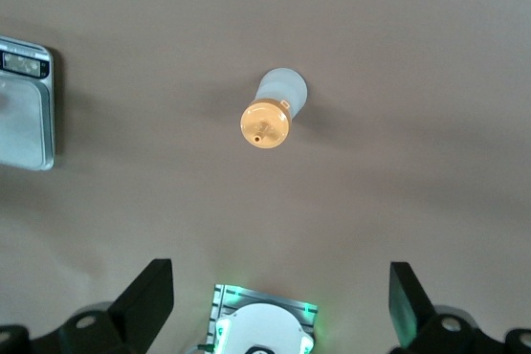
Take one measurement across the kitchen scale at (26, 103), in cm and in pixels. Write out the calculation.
Actual size ≈ 19.6 cm
Opposite edges: (27, 43), (27, 168)
Size in pixels = 168 − 43 = 125 px
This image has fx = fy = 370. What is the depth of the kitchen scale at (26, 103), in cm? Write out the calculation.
Depth = focal length × actual size ÷ size in pixels = 370 × 19.6 ÷ 125 = 58.0 cm
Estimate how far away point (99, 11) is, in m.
0.525
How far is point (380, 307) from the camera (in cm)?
67.5
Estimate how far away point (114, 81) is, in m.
0.560
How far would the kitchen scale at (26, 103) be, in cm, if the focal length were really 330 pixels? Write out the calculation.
Depth = focal length × actual size ÷ size in pixels = 330 × 19.6 ÷ 125 = 51.7 cm
